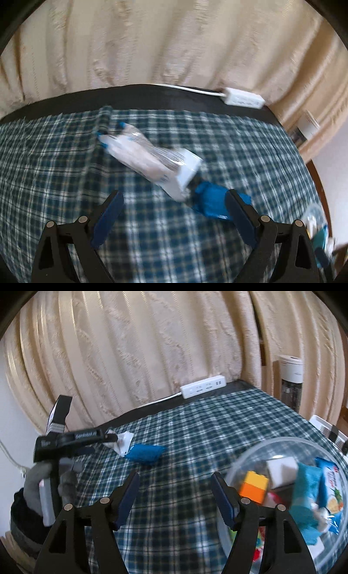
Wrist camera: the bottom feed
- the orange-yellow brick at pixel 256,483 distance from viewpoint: 13.8 centimetres
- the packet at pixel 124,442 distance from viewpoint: 33.1 centimetres
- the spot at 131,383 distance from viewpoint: 46.7 centimetres
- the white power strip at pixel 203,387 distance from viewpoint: 47.6 centimetres
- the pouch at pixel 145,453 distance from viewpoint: 27.6 centimetres
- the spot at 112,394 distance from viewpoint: 49.0 centimetres
